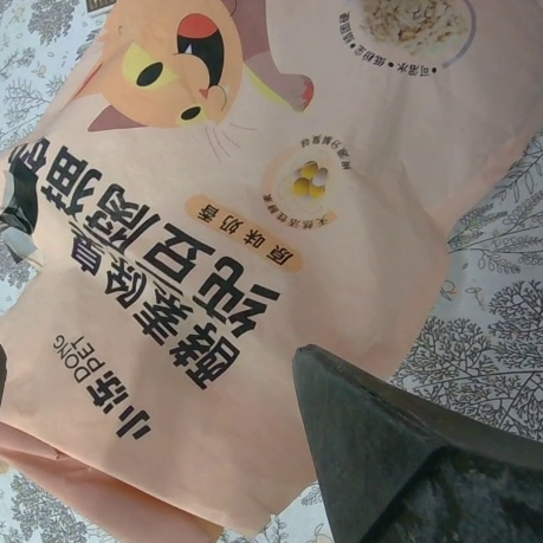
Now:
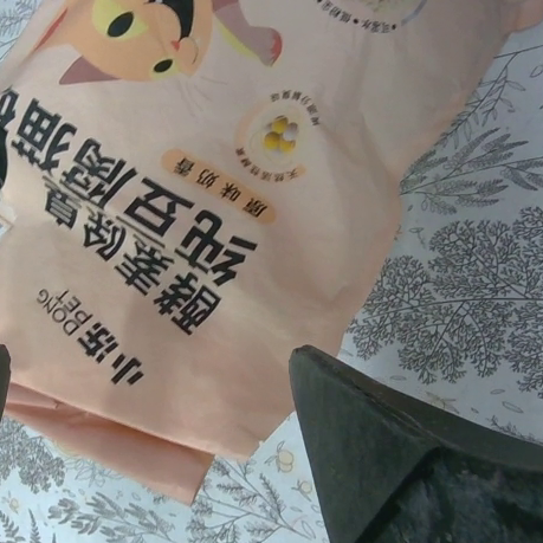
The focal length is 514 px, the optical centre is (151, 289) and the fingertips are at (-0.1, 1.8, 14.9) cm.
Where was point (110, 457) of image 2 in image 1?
[109, 519]
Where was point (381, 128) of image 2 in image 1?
[423, 175]
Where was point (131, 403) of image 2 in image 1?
[135, 460]
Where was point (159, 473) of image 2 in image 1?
out of view
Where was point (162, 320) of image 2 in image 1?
[176, 371]
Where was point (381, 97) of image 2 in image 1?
[422, 142]
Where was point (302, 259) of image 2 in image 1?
[329, 311]
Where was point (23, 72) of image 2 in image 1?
[56, 121]
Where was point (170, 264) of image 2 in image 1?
[189, 313]
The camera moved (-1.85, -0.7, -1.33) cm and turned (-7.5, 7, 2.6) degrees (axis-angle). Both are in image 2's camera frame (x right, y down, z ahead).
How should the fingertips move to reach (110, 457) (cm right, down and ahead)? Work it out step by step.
In image 1: (109, 519)
Lens distortion: small
With the camera's turn undone = (109, 519) rotated by (7.5, -7, -2.6) degrees = (57, 448)
Parallax in x = 57 - 110 = -53 px
Pixels from centre = 57 - 151 = -94 px
Depth = (focal length × move right - pixels from centre × move ahead) / parallax = (514 × (-1.85) - (-94) × (-1.33)) / (-53) = (-950.9 - 125.02) / (-53) = -1075.92 / (-53) = 20.3 cm
Right of the camera = (x - centre x) × depth / focal length = (110 - 151) × 20.3 / 514 = -1.6 cm
Down from the camera = (y - centre y) × depth / focal length = (457 - 289) × 20.3 / 514 = 6.6 cm
Offset = (right, down, depth) - fingertips = (-1.6, 6.6, 20.3) - (-0.1, 1.8, 14.9) = (-1.5, 4.8, 5.4) cm
Between the fingers? no
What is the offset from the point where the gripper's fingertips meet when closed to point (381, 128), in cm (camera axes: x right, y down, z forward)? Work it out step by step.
In image 1: (423, 175)
Lens distortion: small
With the camera's turn undone = (423, 175) rotated by (7.5, -7, -2.6) degrees = (349, 99)
Parallax in x = 349 - 381 = -32 px
Pixels from centre = 349 - 151 = 198 px
Depth = (focal length × move right - pixels from centre × move ahead) / parallax = (514 × (-1.85) - 198 × (-1.33)) / (-32) = (-950.9 - (-263.34)) / (-32) = -687.56 / (-32) = 21.5 cm
Right of the camera = (x - centre x) × depth / focal length = (381 - 151) × 21.5 / 514 = 9.6 cm
Down from the camera = (y - centre y) × depth / focal length = (128 - 289) × 21.5 / 514 = -6.7 cm
Offset = (right, down, depth) - fingertips = (9.6, -6.7, 21.5) - (-0.1, 1.8, 14.9) = (9.7, -8.5, 6.6) cm
Between the fingers? no
